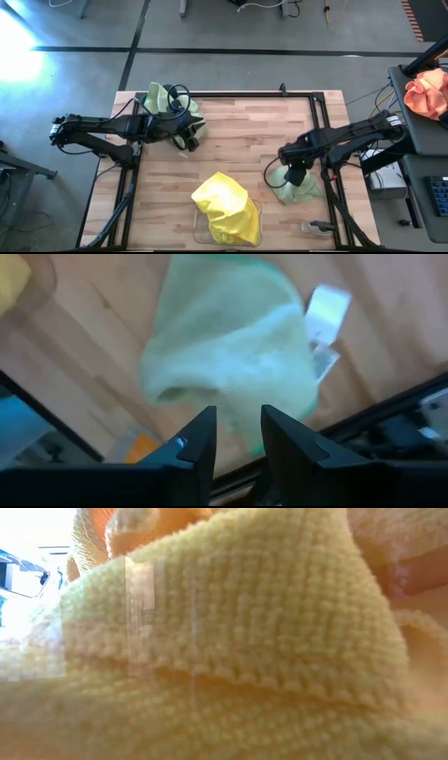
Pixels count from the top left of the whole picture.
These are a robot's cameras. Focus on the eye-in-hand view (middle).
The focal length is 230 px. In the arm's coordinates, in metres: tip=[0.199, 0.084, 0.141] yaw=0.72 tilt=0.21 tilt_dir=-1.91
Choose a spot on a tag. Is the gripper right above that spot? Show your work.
Tag: at (324, 314)
Going straight down, the gripper lands at: (254, 365)
Gap right in the image ~ 0.062 m
Gap up in the image ~ 0.023 m
Image right, in the arm's axes = (cos(yaw), sin(yaw)) = (cos(0.72), sin(0.72)) = (0.752, 0.659)
Image up, in the arm's axes = (-sin(yaw), cos(yaw)) = (-0.659, 0.752)
Move = gap right * image right + gap up * image up = 0.062 * (0.752, 0.659) + 0.023 * (-0.659, 0.752) = (0.031, 0.058) m
Goal = tip + move = (0.199, 0.084) + (0.031, 0.058) = (0.230, 0.142) m
Length of the move = sqrt(0.031**2 + 0.058**2) = 0.066 m
Lined up (within 0.02 m)? 0.066 >= 0.02, so no
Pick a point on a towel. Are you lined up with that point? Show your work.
Towel: at (231, 352)
Going straight down, the gripper lands at: (254, 365)
Gap right in the image ~ -0.017 m
Gap up in the image ~ 0.008 m
Image right, in the arm's axes = (cos(yaw), sin(yaw)) = (cos(0.72), sin(0.72)) = (0.752, 0.659)
Image up, in the arm's axes = (-sin(yaw), cos(yaw)) = (-0.659, 0.752)
Move = gap right * image right + gap up * image up = -0.017 * (0.752, 0.659) + 0.008 * (-0.659, 0.752) = (-0.018, -0.005) m
Goal = tip + move = (0.199, 0.084) + (-0.018, -0.005) = (0.181, 0.079) m
Length of the move = sqrt((-0.018)**2 + (-0.005)**2) = 0.019 m
Lined up (within 0.02 m)? 0.019 < 0.02, so yes
